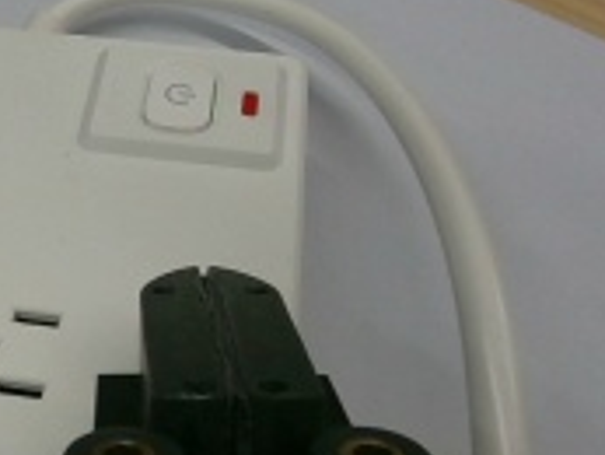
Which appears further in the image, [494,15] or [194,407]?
[494,15]

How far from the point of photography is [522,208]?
184mm

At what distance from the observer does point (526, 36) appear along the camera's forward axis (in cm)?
22.0

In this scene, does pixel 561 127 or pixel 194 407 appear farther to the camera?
pixel 561 127

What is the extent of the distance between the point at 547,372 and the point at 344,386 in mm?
40

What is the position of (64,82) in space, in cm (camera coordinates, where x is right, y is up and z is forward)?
(-4.8, 3.0, 15.1)

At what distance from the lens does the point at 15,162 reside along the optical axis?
0.447ft

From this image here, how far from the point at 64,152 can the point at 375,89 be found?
66 mm

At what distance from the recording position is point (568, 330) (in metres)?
0.165

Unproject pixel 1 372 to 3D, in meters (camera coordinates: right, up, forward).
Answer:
(-0.047, -0.023, 0.111)

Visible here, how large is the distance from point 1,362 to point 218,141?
2.28 inches

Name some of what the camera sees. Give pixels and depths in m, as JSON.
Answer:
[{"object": "power switch", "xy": [180, 99], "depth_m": 0.148}, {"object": "red lamp", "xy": [250, 103], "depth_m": 0.152}]

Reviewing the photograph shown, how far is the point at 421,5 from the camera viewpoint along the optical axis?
0.222m

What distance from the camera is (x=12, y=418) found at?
0.351 ft

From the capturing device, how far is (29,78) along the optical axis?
150 mm

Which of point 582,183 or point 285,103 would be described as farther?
point 582,183

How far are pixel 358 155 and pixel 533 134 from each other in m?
0.043

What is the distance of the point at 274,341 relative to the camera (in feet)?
0.279
